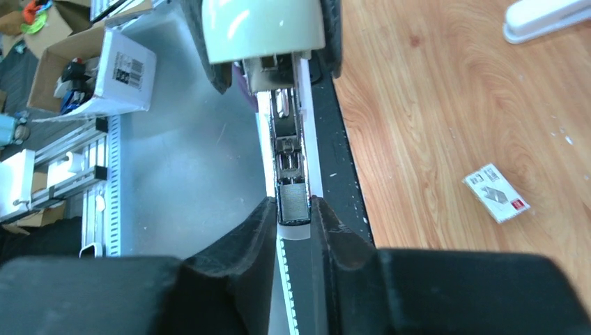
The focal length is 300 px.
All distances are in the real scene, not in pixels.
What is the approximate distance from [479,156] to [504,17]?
165 millimetres

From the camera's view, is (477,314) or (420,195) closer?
(477,314)

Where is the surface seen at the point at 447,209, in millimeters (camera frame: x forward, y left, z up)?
(328, -171, -48)

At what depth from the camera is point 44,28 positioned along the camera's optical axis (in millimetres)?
2260

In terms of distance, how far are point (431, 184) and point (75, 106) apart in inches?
25.59

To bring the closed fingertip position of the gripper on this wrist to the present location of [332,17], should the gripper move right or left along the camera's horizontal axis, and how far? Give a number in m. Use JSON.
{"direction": "right", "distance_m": 0.017}

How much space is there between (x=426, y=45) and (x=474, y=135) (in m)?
0.13

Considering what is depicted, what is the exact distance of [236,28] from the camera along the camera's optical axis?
0.216 feet

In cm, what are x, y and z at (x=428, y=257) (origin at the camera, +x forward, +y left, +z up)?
(3.5, -1.6, -1.1)

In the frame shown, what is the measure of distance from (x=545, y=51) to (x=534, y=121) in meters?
0.08

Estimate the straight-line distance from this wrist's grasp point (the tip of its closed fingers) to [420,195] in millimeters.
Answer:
249

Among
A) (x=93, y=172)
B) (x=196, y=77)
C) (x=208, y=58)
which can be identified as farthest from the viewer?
(x=93, y=172)

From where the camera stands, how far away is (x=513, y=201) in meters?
0.29

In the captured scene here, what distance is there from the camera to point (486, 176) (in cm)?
30.2

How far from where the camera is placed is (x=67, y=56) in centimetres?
64.8

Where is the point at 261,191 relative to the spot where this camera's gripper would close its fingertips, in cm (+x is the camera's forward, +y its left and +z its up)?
(29.5, 4.1, -2.0)

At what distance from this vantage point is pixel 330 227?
4.10 inches

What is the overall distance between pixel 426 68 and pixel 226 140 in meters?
0.31

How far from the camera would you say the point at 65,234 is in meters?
0.68

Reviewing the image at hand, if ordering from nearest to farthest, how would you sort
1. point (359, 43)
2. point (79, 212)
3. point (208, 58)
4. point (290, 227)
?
point (208, 58) → point (290, 227) → point (359, 43) → point (79, 212)

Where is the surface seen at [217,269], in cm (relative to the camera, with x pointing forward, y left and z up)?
(6.1, 1.6, -2.1)

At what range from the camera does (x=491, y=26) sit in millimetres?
343

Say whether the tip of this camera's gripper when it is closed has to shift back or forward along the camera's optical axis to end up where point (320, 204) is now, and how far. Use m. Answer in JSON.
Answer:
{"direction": "back", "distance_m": 0.019}

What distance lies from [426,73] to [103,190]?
63.8cm

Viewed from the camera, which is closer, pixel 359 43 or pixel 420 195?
pixel 420 195

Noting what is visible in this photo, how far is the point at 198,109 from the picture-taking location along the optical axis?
539 millimetres

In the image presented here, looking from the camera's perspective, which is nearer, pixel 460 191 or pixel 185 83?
pixel 460 191
